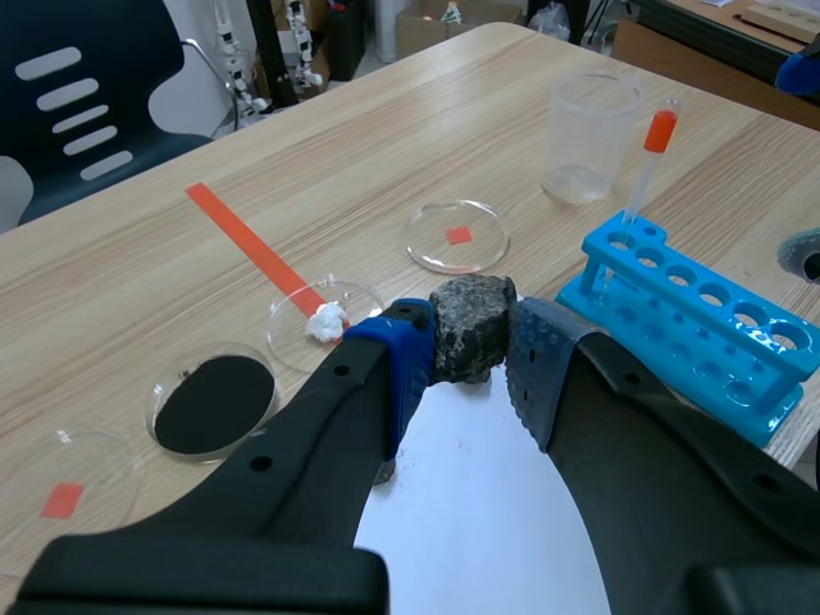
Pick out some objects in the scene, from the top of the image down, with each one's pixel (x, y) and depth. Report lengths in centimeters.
- dark blue chair: [78, 78], 89.4 cm
- clear plastic cup: [593, 115], 39.6 cm
- test tube: [665, 119], 27.7 cm
- clear petri dish: [446, 236], 44.5 cm
- white cotton ball: [327, 324], 37.0 cm
- clear petri dish: [290, 342], 37.6 cm
- blue test tube rack: [742, 358], 33.0 cm
- black powder: [224, 397], 34.4 cm
- clear petri dish: [210, 399], 34.4 cm
- clear petri dish: [68, 482], 31.0 cm
- white paper sheet: [473, 519], 29.0 cm

